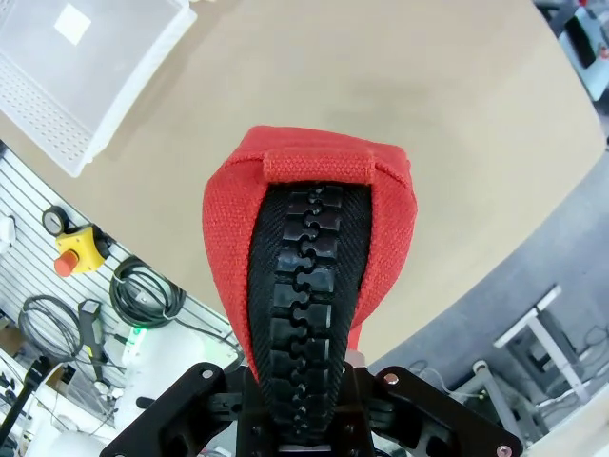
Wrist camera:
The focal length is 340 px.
### Would you say the point at (374, 315) lies more than 30 inches from where the camera is?
[a] Yes [b] No
b

### How far back is the point at (225, 79) relative to the point at (235, 402), as seen by the camera?
[a] 9.4 inches [b] 5.2 inches
a

### Quick one: depth of the point at (78, 112)?
[a] 8.5 inches [b] 13.4 inches
b

### Is the point at (398, 159) farther from the camera than the point at (247, 250), or is it the other way around?
[a] the point at (247, 250) [b] the point at (398, 159)
b

### In this image, is the point at (153, 16) over 20 inches away from the camera?
[a] No [b] Yes
a

### Estimate, in the real 3D scene, the distance from the point at (78, 112) to the point at (374, 315).
[a] 13.4 inches [b] 38.0 inches [c] 19.0 inches [d] 26.9 inches
c

